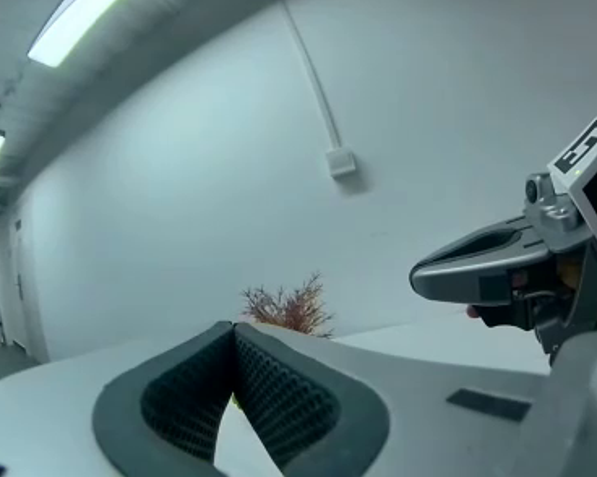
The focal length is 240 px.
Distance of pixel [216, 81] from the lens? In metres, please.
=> About 0.960 metres
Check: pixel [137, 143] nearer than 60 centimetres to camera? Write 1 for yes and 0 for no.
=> 0
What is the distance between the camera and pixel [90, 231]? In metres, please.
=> About 1.289 metres
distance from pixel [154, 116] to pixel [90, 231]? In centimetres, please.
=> About 94.3 centimetres
